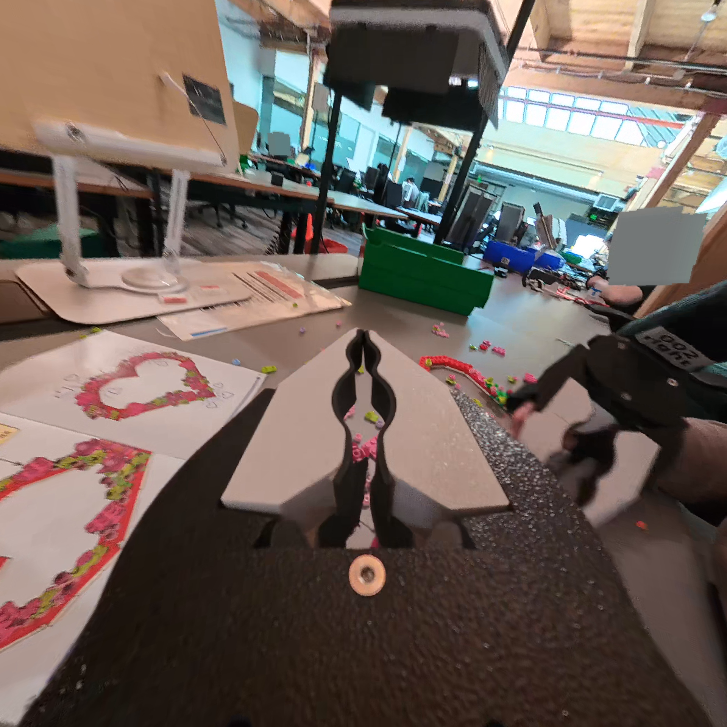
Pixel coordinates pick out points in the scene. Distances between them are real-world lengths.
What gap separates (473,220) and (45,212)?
6.618 feet

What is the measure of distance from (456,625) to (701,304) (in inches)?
9.18

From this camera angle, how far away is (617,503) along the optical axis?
0.621ft

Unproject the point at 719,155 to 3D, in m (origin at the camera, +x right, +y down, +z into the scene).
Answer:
(4.882, -2.857, 4.181)

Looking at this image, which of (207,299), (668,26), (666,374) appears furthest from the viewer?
(668,26)

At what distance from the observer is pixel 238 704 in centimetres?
3.8

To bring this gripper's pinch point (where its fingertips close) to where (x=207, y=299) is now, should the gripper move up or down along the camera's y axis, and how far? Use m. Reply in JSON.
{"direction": "up", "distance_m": 0.073}

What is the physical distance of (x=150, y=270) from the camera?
430mm

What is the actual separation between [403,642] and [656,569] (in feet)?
1.121

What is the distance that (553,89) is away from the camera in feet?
15.462

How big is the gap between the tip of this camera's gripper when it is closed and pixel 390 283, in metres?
0.523

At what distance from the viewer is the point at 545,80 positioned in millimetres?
4764

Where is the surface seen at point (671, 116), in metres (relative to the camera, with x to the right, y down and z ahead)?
(4.643, -3.728, 4.603)

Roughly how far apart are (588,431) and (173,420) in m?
0.328

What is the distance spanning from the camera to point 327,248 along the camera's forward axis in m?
3.144

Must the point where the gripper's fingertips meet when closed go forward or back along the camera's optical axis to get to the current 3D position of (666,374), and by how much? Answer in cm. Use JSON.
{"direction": "forward", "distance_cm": 7.3}

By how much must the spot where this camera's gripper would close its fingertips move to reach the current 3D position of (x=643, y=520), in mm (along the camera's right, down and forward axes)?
(274, 168, 146)

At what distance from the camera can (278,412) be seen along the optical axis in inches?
3.42

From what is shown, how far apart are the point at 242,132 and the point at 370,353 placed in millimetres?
2051

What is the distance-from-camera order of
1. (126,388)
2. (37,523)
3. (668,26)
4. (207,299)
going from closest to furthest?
1. (37,523)
2. (126,388)
3. (207,299)
4. (668,26)

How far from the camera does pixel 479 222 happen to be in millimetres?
1872

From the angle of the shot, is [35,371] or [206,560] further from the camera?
[35,371]

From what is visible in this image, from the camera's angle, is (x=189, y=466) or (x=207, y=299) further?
(x=207, y=299)

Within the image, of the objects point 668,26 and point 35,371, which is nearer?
point 35,371

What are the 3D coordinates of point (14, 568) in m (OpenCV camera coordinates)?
(-0.168, 0.099, 0.147)

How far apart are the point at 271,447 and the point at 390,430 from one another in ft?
0.101

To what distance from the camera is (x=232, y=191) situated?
168.3 cm
